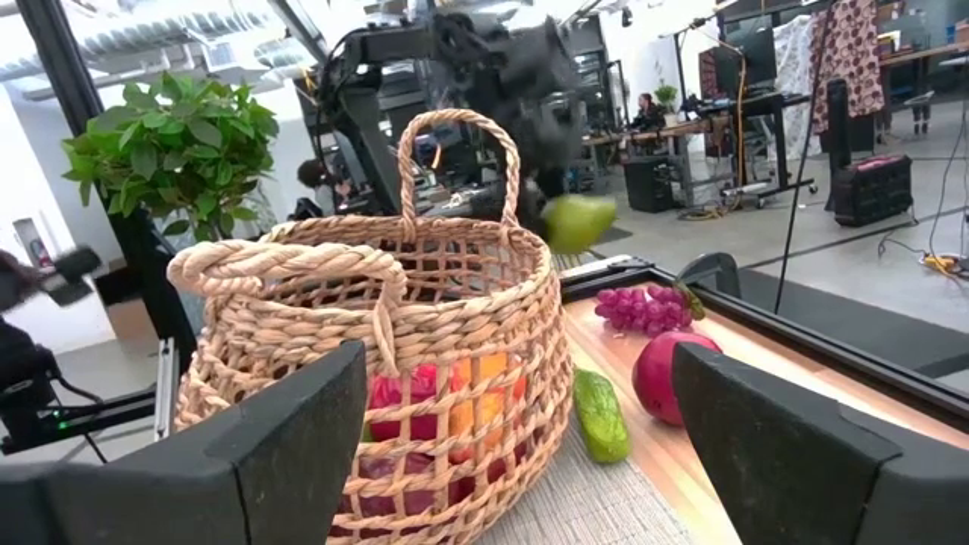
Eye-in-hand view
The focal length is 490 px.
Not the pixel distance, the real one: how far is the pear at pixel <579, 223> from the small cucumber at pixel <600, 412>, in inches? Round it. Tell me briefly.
Somewhere around 9 inches.
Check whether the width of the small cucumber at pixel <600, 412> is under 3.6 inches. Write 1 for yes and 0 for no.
1
